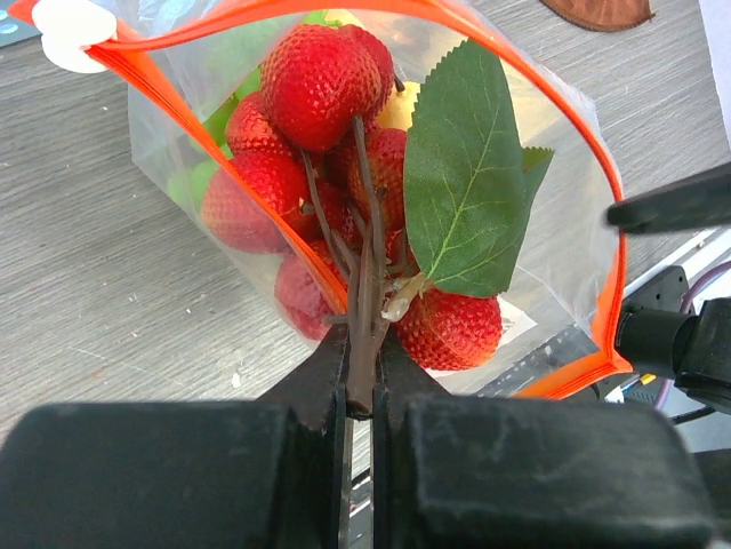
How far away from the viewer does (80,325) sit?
0.267 metres

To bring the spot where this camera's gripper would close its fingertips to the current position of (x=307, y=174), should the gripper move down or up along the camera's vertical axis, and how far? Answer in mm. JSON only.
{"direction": "up", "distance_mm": 52}

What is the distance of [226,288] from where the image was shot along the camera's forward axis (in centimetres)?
29.9

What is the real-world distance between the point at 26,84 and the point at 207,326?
0.172 metres

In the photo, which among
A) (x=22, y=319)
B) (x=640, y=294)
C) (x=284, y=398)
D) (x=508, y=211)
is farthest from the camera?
(x=640, y=294)

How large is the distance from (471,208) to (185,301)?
0.231 m

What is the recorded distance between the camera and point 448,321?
13.4 cm

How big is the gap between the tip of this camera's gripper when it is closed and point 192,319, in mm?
181

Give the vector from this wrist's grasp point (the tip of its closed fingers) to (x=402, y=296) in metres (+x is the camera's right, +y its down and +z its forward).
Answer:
(0.012, -0.012, -0.036)

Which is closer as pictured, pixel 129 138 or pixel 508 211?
pixel 508 211

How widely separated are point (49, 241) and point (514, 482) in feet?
0.986

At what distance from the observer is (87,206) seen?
264mm

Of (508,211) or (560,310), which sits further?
(560,310)

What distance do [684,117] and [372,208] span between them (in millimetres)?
509

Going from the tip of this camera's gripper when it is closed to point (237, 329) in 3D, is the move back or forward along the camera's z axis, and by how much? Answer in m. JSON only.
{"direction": "forward", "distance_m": 0.154}

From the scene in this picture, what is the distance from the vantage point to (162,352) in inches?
11.25

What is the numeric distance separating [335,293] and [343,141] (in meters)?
0.053

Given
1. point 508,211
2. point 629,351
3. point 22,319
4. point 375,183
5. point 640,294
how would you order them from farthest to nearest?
point 640,294, point 629,351, point 22,319, point 375,183, point 508,211

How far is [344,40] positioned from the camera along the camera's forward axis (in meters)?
0.144

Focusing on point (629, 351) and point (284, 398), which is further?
point (629, 351)

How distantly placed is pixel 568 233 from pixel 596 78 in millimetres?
154

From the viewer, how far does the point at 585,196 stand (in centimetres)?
40.8

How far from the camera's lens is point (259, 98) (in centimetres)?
16.1

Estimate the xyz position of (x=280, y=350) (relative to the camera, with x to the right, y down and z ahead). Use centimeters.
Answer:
(-6.0, 5.2, 31.7)

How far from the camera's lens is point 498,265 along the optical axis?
12.5cm

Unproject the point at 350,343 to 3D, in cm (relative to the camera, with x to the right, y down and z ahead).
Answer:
(-0.4, 1.7, 11.2)

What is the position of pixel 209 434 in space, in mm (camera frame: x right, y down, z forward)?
(-12, 12, 33)
